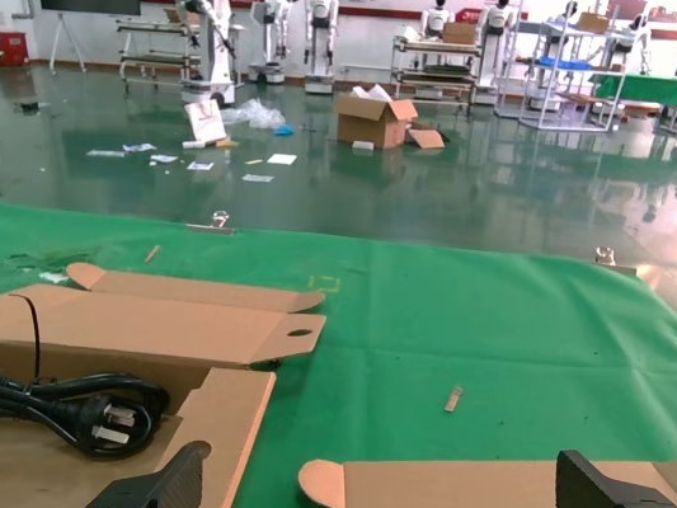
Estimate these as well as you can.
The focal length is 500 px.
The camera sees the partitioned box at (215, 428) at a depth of 33.4 centimeters.
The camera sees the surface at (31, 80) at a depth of 539.7 centimeters.
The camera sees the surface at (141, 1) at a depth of 550.1 centimeters.
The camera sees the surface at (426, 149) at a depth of 413.5 centimeters.
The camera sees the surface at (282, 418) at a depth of 41.6 centimeters.
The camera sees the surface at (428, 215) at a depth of 293.7 centimeters.
